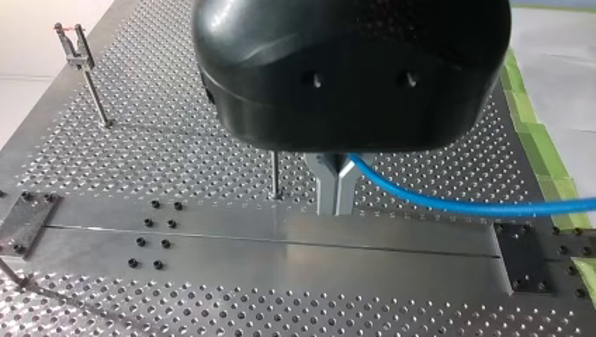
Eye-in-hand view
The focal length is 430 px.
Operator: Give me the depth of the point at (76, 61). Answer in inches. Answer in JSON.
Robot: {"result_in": 23.0}
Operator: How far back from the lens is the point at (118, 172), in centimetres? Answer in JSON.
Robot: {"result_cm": 61.2}
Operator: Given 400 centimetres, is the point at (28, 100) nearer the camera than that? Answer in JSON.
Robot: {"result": true}
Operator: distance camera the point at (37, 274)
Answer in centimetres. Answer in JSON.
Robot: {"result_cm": 50.2}
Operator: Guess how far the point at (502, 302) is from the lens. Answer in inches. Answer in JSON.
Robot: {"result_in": 19.5}
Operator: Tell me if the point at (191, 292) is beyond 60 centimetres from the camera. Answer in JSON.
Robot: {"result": false}
